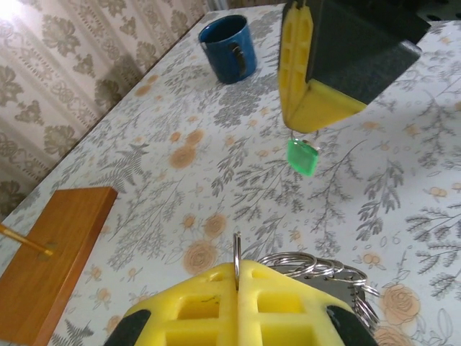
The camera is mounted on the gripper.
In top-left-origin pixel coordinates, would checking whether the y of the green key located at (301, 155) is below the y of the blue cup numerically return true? no
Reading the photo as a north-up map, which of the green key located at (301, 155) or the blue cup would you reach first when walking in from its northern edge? the blue cup
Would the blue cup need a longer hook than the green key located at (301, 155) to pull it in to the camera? yes
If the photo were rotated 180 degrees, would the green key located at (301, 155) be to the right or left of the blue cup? left
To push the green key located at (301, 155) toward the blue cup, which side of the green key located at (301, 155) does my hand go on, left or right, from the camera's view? right
